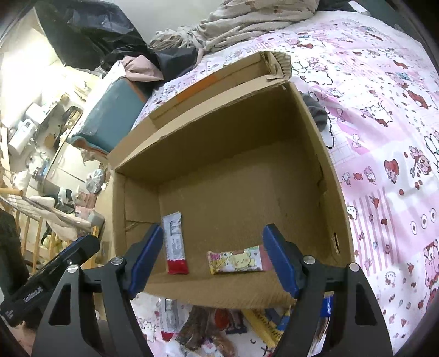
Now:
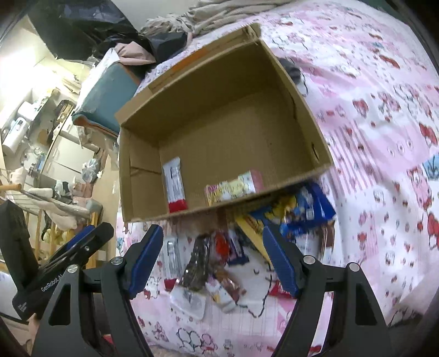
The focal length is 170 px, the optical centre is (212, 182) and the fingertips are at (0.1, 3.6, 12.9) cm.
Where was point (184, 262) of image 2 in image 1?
[182, 319]
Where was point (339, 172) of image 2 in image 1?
[357, 253]
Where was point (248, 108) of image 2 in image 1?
[264, 164]
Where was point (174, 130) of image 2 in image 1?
[177, 177]
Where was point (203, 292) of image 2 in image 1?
[199, 352]
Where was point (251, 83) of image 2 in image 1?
[270, 133]
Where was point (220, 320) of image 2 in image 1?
out of view
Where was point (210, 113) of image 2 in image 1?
[219, 162]
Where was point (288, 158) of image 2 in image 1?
[303, 234]
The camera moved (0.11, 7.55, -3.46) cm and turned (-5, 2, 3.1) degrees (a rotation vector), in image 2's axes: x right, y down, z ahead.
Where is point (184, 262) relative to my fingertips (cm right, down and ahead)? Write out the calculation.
Match in image 1: (182, 319)
Lens distortion: too large to triangulate
Depth by eye: about 26.1 cm
Right of the camera: about -4.7 cm
Down from the camera: about 13.4 cm
Offset = (right, down, depth) - fingertips = (-4.7, 13.4, 26.1) - (0.1, 3.6, 12.9) = (-4.8, 9.8, 13.2) cm
Would the fingertips close on that exact spot? no
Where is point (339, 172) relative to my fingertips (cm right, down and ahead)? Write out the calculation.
Match in image 1: (357, 253)
Lens distortion: too large to triangulate
Depth by eye: about 17.7 cm
Right of the camera: about 16.8 cm
Down from the camera: about -1.4 cm
Offset = (right, down, depth) - fingertips = (16.8, -1.4, 17.7) - (0.1, 3.6, 12.9) = (16.7, -5.0, 4.8) cm
Would the fingertips close on that exact spot? no
